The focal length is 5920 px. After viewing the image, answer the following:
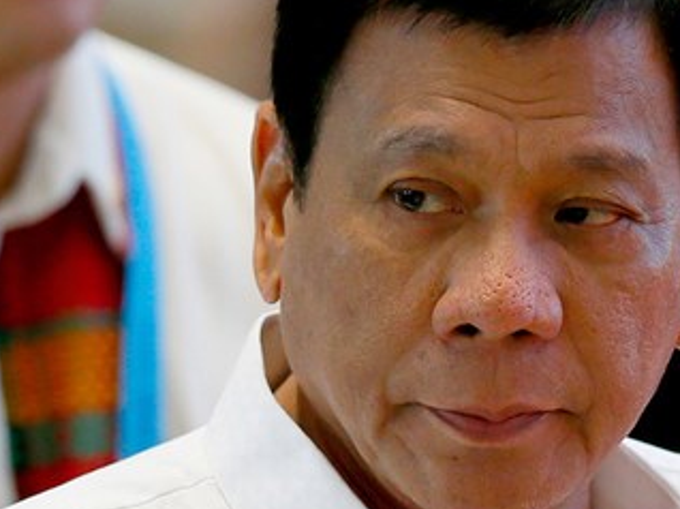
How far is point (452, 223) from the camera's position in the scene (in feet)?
13.9

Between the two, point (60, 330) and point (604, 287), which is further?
point (60, 330)

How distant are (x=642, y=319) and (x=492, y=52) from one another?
0.32 meters

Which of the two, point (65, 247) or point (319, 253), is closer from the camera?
point (319, 253)

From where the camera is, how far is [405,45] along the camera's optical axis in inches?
166

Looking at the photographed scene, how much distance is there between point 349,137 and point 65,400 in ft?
8.57

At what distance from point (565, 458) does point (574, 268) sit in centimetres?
16

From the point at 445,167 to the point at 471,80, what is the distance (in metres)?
0.07

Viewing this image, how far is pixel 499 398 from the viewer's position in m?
4.23

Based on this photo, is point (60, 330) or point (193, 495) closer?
point (193, 495)

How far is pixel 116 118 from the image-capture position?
7364mm

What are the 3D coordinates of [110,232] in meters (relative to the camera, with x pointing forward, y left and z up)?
(7.14, 0.28, 0.03)

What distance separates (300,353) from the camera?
14.7 feet

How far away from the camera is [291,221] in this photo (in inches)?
176

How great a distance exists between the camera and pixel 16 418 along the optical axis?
22.4 feet

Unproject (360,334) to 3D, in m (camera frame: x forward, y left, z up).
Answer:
(4.32, -0.01, -0.06)

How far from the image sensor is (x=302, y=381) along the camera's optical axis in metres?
4.54

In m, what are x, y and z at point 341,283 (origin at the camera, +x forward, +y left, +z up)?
(4.32, 0.00, -0.02)

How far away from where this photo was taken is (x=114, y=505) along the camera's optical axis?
437cm

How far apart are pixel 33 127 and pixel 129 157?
0.53 feet

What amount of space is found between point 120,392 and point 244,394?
2.30 metres
